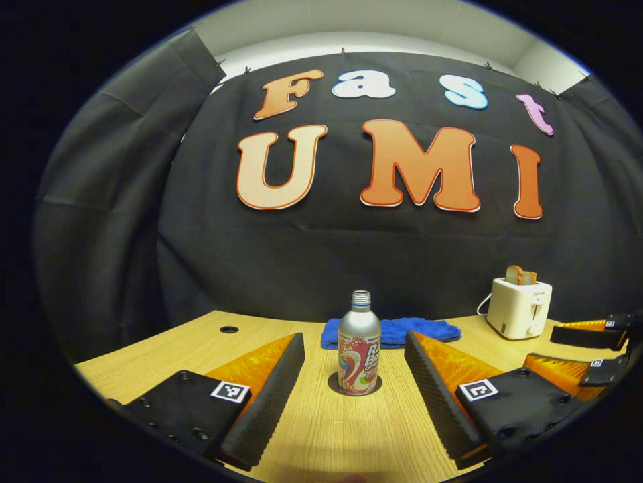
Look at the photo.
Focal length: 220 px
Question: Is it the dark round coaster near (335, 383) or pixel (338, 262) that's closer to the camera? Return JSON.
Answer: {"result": "dark round coaster near (335, 383)"}

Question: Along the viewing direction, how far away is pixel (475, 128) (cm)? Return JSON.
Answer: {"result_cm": 50.1}

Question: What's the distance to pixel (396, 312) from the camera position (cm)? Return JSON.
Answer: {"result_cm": 58.0}

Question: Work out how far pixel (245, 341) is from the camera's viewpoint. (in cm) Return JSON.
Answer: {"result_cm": 44.7}

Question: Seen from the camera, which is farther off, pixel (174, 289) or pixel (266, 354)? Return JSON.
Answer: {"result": "pixel (174, 289)"}

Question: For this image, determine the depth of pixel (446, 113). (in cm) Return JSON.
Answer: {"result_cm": 52.1}

